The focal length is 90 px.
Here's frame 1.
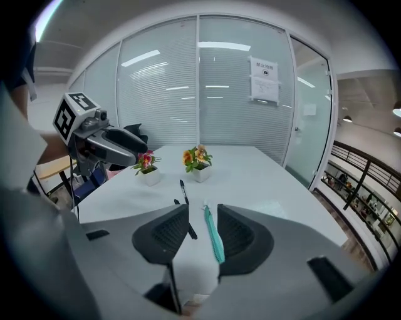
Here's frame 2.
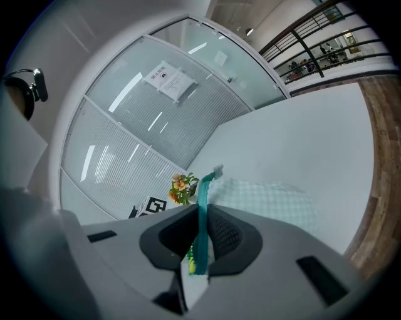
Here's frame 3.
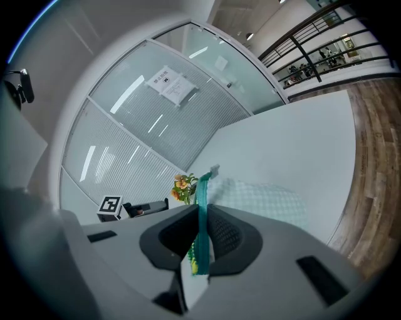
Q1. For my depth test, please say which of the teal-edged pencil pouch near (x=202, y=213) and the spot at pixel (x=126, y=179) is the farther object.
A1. spot at pixel (x=126, y=179)

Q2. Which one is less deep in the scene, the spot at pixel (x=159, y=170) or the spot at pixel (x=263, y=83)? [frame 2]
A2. spot at pixel (x=159, y=170)

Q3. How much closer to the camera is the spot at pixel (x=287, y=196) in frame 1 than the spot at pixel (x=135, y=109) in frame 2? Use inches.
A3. 19.8

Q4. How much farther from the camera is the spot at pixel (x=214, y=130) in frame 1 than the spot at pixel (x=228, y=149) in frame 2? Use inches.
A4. 19.3

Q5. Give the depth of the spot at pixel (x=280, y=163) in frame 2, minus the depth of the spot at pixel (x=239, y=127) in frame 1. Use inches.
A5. -29.0

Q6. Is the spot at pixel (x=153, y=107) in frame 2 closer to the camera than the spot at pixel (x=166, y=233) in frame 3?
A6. no

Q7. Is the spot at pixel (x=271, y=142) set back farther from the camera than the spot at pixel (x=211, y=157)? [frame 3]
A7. no

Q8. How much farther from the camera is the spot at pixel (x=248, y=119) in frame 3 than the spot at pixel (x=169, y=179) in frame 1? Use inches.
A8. 4.3

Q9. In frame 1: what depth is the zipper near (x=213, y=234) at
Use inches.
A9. 7.2

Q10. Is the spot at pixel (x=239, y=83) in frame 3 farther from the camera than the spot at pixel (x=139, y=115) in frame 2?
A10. yes

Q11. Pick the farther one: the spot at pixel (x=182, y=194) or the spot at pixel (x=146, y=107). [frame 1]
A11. spot at pixel (x=146, y=107)

